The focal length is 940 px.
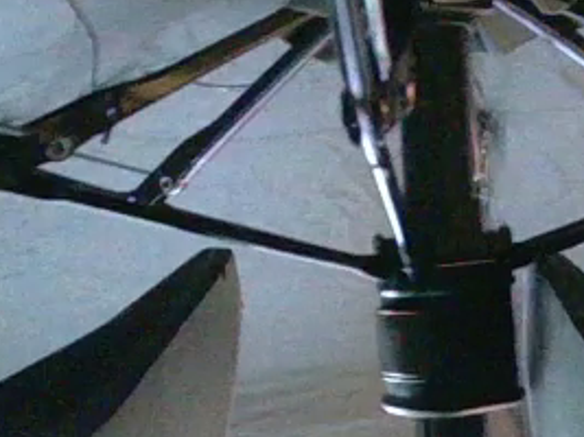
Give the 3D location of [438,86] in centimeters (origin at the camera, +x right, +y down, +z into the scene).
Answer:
(2.0, -1.8, 12.5)

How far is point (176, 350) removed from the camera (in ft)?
0.349

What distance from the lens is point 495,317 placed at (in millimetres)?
125

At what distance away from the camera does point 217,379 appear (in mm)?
130

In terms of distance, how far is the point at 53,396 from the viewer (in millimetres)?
93

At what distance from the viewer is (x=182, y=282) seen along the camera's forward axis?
0.425 ft

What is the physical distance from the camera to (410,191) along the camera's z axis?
12.4cm

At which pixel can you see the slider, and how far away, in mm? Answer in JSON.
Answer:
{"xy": [449, 341], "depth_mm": 123}

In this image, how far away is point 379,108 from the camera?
0.122 m

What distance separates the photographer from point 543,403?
120 mm
